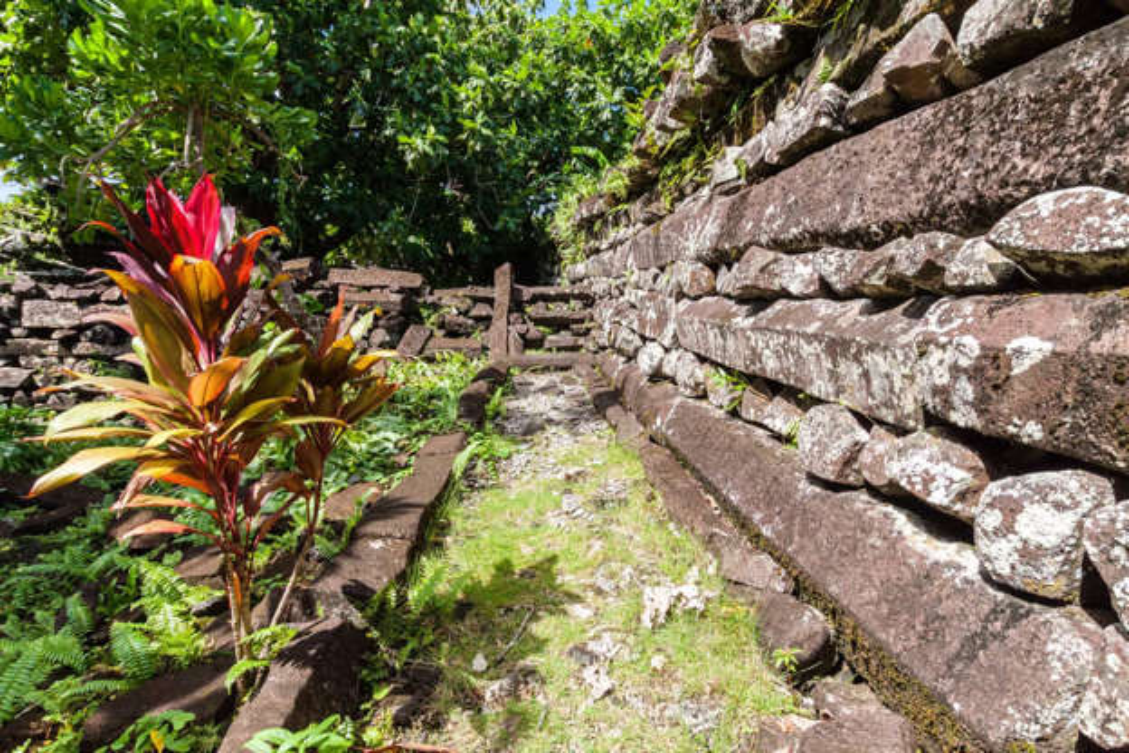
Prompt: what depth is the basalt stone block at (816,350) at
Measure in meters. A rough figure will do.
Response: 2.09 m

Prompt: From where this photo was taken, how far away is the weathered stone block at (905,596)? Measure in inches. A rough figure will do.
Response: 63 in

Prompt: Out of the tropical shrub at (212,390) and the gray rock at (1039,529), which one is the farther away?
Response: the tropical shrub

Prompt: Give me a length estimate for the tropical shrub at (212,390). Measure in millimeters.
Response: 1449 mm

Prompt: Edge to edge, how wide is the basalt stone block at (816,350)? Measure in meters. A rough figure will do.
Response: 0.35 m

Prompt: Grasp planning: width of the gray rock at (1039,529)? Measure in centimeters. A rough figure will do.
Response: 32 cm

